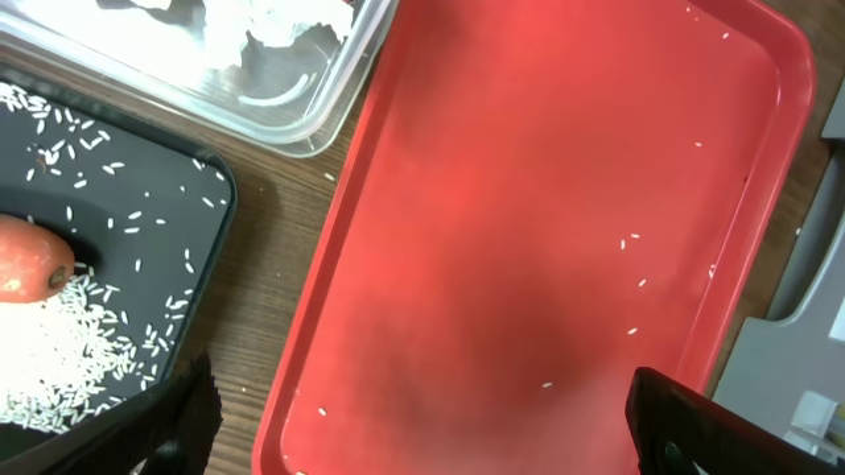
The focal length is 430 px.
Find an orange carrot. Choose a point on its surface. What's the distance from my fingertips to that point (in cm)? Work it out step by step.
Where the fingertips would meet: pixel (419, 390), depth ≈ 9.5 cm
Orange carrot: pixel (33, 257), depth ≈ 19.6 cm
Ahead = object depth − fingertip depth = 19.6 − 9.5 = 10.1 cm
Right of the fingertips ≈ -18.0 cm
Down from the fingertips ≈ -2.5 cm
Distance = √(ahead² + right² + down²) = √(10.1² + (-18.0)² + (-2.5)²) = 20.8 cm
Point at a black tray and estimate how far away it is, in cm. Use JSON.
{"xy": [157, 198], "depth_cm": 22.8}
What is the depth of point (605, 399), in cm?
31.3
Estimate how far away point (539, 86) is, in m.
0.271
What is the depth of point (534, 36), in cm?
26.7
